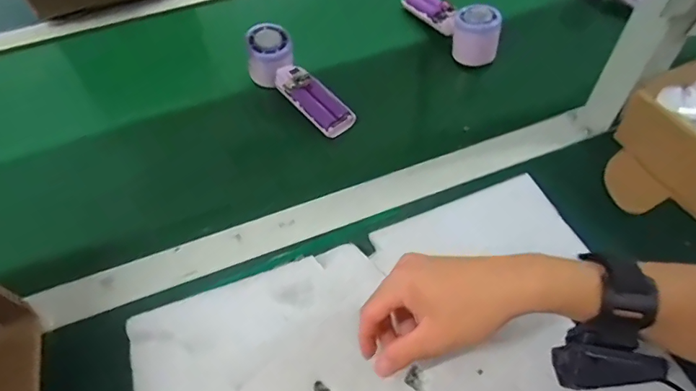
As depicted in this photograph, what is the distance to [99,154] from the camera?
59.3 centimetres

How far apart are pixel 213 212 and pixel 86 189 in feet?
0.501

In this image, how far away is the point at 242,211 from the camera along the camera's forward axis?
612mm

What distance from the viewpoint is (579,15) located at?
0.617 meters

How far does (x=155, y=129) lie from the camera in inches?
24.13

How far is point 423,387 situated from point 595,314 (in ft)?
0.464

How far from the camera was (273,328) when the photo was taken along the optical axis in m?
0.391

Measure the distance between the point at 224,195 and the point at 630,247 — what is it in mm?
468

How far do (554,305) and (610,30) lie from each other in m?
0.476

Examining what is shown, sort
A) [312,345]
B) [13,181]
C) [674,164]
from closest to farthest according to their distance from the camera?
[312,345] → [674,164] → [13,181]

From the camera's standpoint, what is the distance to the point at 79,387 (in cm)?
38.7

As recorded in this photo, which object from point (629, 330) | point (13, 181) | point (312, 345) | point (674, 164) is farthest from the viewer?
point (13, 181)

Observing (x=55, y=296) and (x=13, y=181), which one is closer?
(x=55, y=296)

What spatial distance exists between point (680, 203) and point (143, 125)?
2.049 feet

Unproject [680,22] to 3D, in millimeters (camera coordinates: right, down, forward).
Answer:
(302, -157, 417)

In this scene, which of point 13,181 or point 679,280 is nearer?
point 679,280

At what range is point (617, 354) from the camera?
1.018ft

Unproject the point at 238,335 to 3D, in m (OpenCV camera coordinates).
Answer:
(-0.092, 0.118, 0.389)

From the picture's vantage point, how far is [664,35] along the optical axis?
42.5 cm

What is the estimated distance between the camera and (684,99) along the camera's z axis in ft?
1.627

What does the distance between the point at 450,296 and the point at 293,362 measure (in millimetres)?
145

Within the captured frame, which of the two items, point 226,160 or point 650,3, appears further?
point 226,160

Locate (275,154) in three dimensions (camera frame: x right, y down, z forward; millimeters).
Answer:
(-96, -55, 619)
